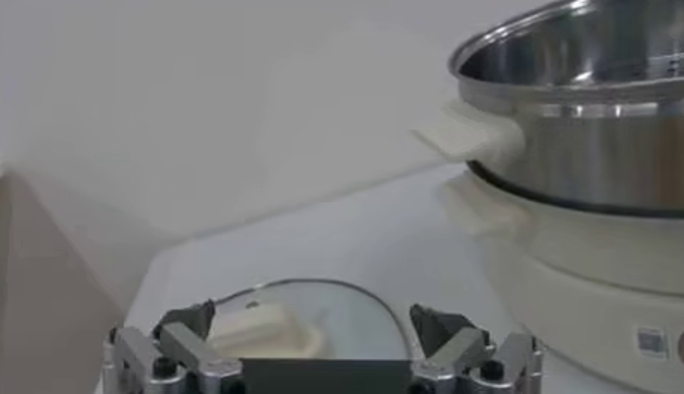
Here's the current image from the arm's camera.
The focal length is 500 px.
1. Which is the more faraway one, the point at (261, 301) or the point at (222, 190)?
the point at (222, 190)
2. The point at (210, 195) is how far from the camera? A rough figure will do. Don't use digits.
seventy-two centimetres
3. Camera distance of the point at (610, 9)? A rough figure will do. Don't use digits.
forty-six centimetres
4. What depth would a depth sensor at the camera report for the point at (56, 101)? A rough figure will do. Don't use digits.
sixty-five centimetres
